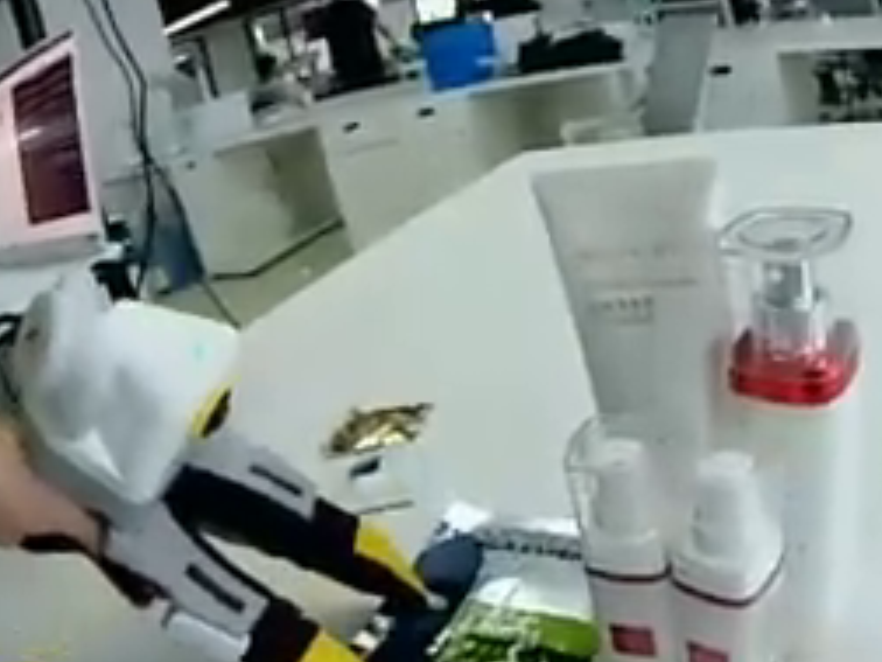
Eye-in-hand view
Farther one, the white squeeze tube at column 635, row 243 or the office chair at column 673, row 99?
the office chair
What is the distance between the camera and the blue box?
2833mm
